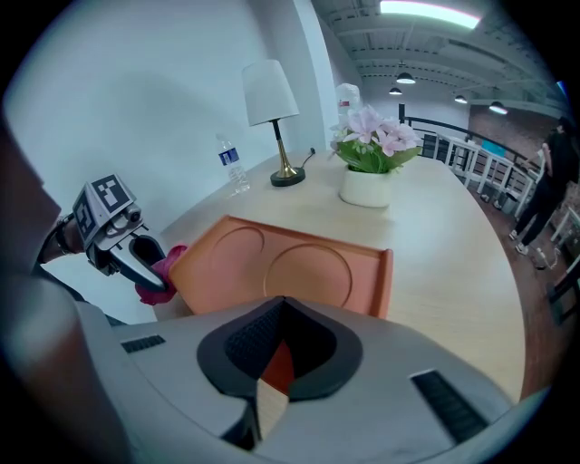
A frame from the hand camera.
the spot at pixel (x=288, y=198) behind the spot at pixel (x=354, y=286) (depth) ... 29.1 centimeters
the spot at pixel (x=318, y=177) observed depth ... 46.2 centimeters
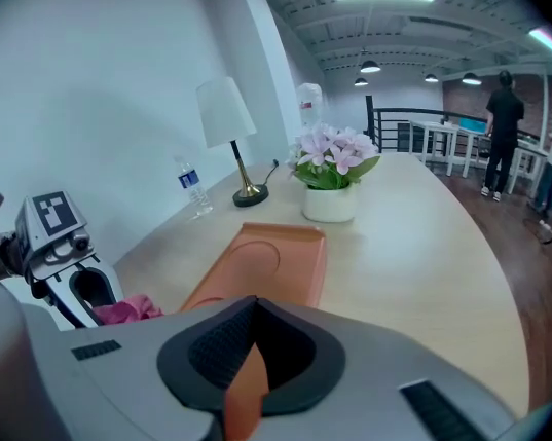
the spot at pixel (x=256, y=141) behind the spot at pixel (x=323, y=254) (depth) ... 98.7 centimeters
the spot at pixel (x=145, y=211) observed depth ... 51.1 centimeters
